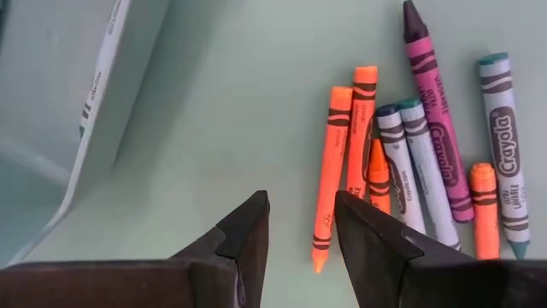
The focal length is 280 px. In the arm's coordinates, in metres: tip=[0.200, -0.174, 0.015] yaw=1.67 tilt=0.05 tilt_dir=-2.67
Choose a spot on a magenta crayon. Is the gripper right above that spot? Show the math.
Magenta crayon: at (420, 52)
Where the gripper would land: (298, 177)
Error right in the picture ≈ 0.046 m
Error up in the picture ≈ 0.057 m
Picture right, in the arm's axes = (cos(yaw), sin(yaw)) = (cos(1.67), sin(1.67)) = (-0.099, 0.995)
Picture up, in the arm's axes = (-sin(yaw), cos(yaw)) = (-0.995, -0.099)
Move = error right × picture right + error up × picture up = 0.046 × (-0.099, 0.995) + 0.057 × (-0.995, -0.099) = (-0.061, 0.040) m
Goal = tip + move = (0.200, -0.174) + (-0.061, 0.040) = (0.139, -0.134) m
Length of the move = √((-0.061)² + 0.040²) = 0.073 m
Lined up (within 0.02 m)? 0.073 ≥ 0.02, so no
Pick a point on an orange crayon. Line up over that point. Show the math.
Orange crayon: at (340, 97)
Where the gripper would land: (298, 177)
Error right in the picture ≈ 0.017 m
Error up in the picture ≈ 0.040 m
Picture right, in the arm's axes = (cos(yaw), sin(yaw)) = (cos(1.67), sin(1.67)) = (-0.099, 0.995)
Picture up, in the arm's axes = (-sin(yaw), cos(yaw)) = (-0.995, -0.099)
Move = error right × picture right + error up × picture up = 0.017 × (-0.099, 0.995) + 0.040 × (-0.995, -0.099) = (-0.041, 0.013) m
Goal = tip + move = (0.200, -0.174) + (-0.041, 0.013) = (0.159, -0.161) m
Length of the move = √((-0.041)² + 0.013²) = 0.043 m
Lined up before moving (within 0.02 m)? 0.043 ≥ 0.02, so no
